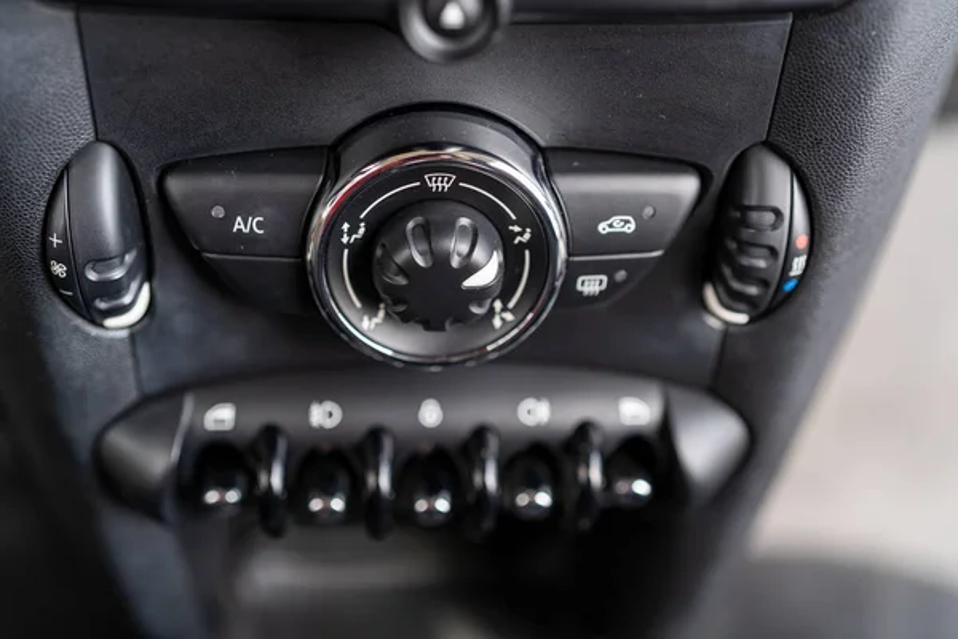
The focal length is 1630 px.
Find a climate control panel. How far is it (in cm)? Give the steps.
Location: (431, 230)
Edge pixels: (187, 230), (680, 226)
Apparent size = √((680 − 187)² + (230 − 226)²) = 493 px
Actual size ≈ 11.7 cm
Distance = focal length × actual size / apparent size = 1630 × 11.7 / 493 = 38.7 cm
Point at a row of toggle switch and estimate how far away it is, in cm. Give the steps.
Location: (422, 481)
Edge pixels: (182, 484), (652, 481)
Apparent size = √((652 − 182)² + (484 − 481)²) = 470 px
Actual size ≈ 12.7 cm
Distance = focal length × actual size / apparent size = 1630 × 12.7 / 470 = 44.0 cm
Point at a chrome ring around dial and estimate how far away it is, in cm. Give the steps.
Location: (419, 184)
Edge pixels: (307, 267), (566, 232)
Apparent size = √((566 − 307)² + (267 − 232)²) = 261 px
Actual size ≈ 6.2 cm
Distance = focal length × actual size / apparent size = 1630 × 6.2 / 261 = 38.7 cm
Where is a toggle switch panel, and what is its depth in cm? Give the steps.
Location: (425, 448)
Edge pixels: (99, 457), (746, 443)
Apparent size = √((746 − 99)² + (457 − 443)²) = 647 px
Actual size ≈ 17.5 cm
Distance = focal length × actual size / apparent size = 1630 × 17.5 / 647 = 44.1 cm
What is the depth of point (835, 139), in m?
0.394
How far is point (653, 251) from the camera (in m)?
0.407
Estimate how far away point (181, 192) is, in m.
0.389
